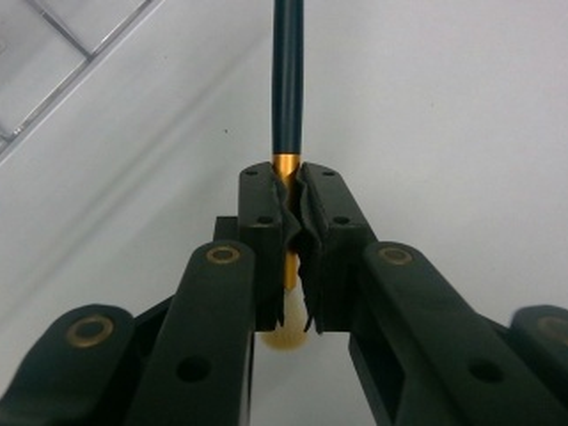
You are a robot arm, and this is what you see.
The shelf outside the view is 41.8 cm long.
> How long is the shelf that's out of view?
The shelf is 41.8 cm long.
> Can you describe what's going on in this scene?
A black two-fingered gripper is holding a slim brush by its metal collar, with the handle pointing up and the bristles pointing down. Behind it is a plain, pale grey surface, and some metal wire rods show in the upper left corner.
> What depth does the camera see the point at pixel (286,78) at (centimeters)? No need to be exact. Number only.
9
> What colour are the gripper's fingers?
Black
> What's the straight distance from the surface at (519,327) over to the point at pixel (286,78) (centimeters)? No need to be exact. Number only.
7
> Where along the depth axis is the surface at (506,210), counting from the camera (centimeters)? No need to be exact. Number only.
14
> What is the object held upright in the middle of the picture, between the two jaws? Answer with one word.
Brush
